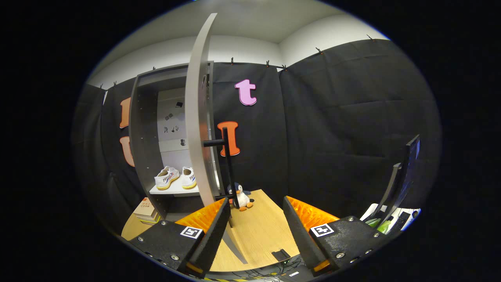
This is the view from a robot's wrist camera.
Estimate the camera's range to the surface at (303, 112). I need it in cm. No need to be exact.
104 cm
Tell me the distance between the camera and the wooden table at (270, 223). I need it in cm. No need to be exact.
59 cm
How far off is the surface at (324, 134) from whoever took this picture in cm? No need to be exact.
88 cm
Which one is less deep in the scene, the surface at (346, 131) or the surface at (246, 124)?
the surface at (346, 131)
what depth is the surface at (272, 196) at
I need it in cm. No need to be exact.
134 cm
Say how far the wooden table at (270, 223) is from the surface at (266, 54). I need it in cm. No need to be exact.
186 cm
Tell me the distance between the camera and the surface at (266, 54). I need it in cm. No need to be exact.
115 cm
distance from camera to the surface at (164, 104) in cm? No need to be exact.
65 cm
